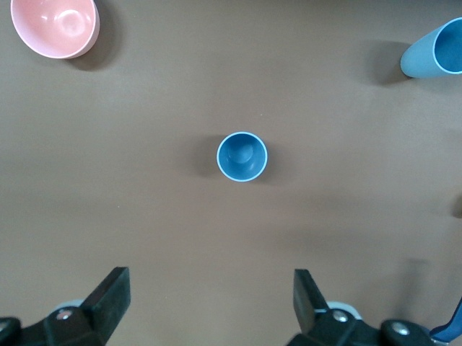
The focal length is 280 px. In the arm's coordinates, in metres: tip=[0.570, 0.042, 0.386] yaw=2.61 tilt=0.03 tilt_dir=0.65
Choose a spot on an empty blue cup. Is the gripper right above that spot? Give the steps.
Empty blue cup: at (242, 156)
Spot straight below the gripper: (227, 175)
Gap right in the image ≈ 0.030 m
Gap up in the image ≈ 0.038 m
Image right, in the arm's axes = (cos(yaw), sin(yaw)) = (cos(2.61), sin(2.61)) = (-0.862, 0.507)
Image up, in the arm's axes = (-sin(yaw), cos(yaw)) = (-0.507, -0.862)
Move = gap right × image right + gap up × image up = 0.030 × (-0.862, 0.507) + 0.038 × (-0.507, -0.862) = (-0.045, -0.018) m
Goal = tip + move = (0.570, 0.042) + (-0.045, -0.018) = (0.525, 0.024) m
Length of the move = √((-0.045)² + (-0.018)²) = 0.048 m
Lined up (within 0.02 m)? 0.048 ≥ 0.02, so no
